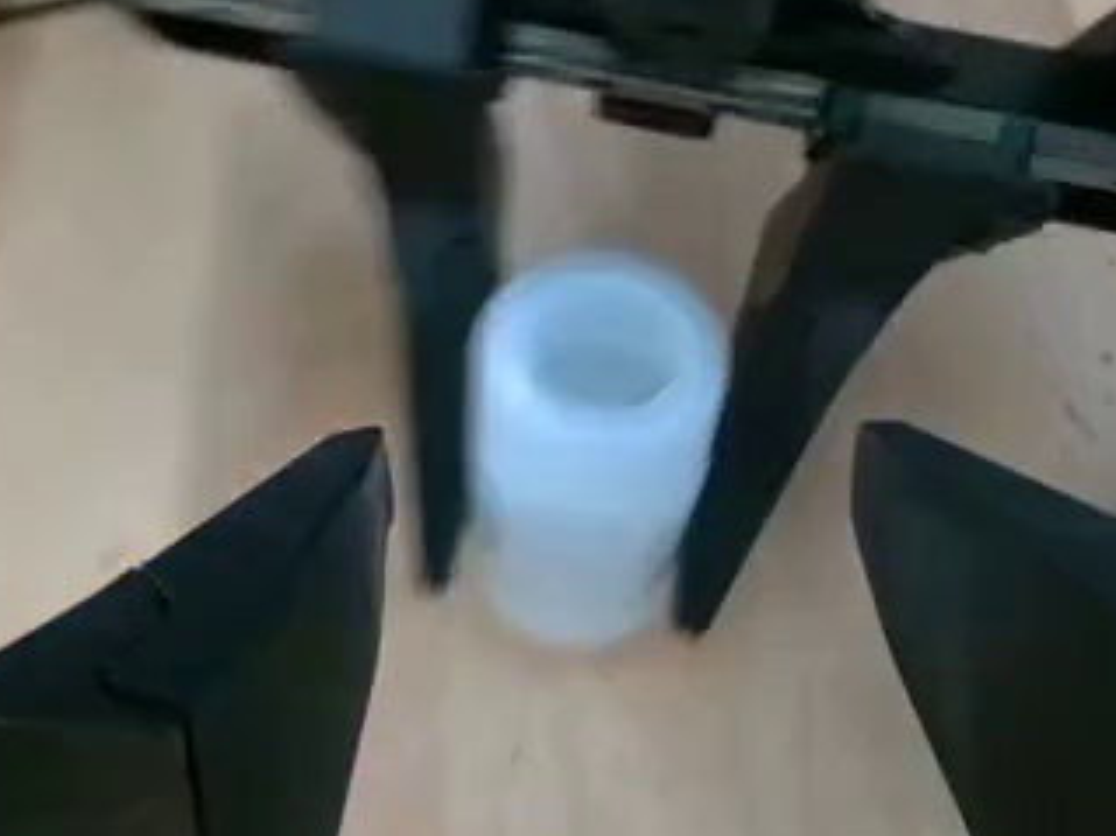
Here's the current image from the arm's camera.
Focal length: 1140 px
### What's the actual width across the small white bottle near (592, 445)? Roughly is fine. Reply in plain English.
The true width of the small white bottle near (592, 445) is 0.03 metres.

### What distance separates the small white bottle near (592, 445) from the camera? Roughly is fine. Reply in plain English.
The estimated depth of the small white bottle near (592, 445) from the camera is 0.14 metres.

